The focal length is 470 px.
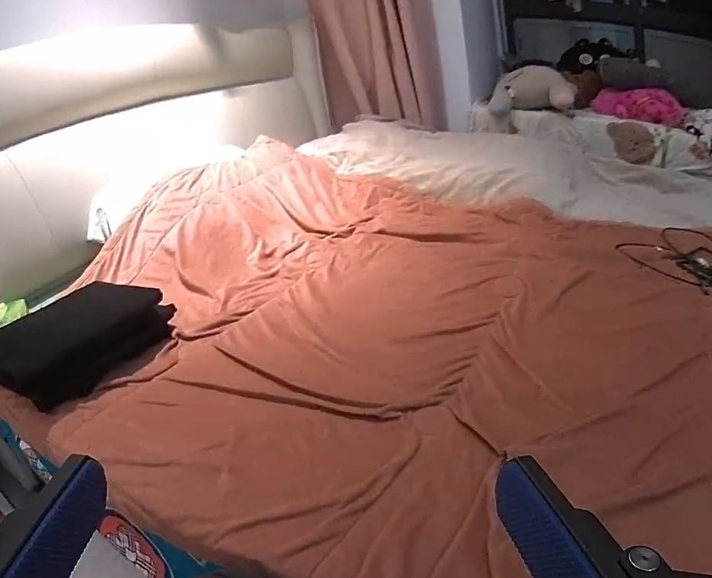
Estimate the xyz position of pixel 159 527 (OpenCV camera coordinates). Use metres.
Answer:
(-0.183, 0.226, 0.381)

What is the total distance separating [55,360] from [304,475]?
37.1 centimetres

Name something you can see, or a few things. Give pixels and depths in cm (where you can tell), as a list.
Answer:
- cream headboard (77, 100): 99.1 cm
- orange duvet (458, 359)

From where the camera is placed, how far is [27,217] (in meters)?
0.88

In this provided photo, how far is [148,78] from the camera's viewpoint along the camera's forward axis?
116.2 centimetres

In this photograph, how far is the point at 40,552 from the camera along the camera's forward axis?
0.07 m

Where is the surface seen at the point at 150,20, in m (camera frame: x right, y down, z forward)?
(-0.590, -0.830, 1.176)

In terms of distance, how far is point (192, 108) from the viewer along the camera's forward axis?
4.279ft

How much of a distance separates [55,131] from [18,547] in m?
1.20

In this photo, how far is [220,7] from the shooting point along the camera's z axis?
137.4 cm

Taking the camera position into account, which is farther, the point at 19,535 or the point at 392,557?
the point at 392,557

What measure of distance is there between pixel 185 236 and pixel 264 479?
2.129 feet

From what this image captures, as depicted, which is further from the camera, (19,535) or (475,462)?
(475,462)

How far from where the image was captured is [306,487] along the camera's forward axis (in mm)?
419

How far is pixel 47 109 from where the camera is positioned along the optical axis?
3.035 feet

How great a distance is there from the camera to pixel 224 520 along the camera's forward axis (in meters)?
0.38

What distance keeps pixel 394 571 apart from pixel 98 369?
489 mm

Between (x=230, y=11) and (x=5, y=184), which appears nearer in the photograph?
(x=5, y=184)
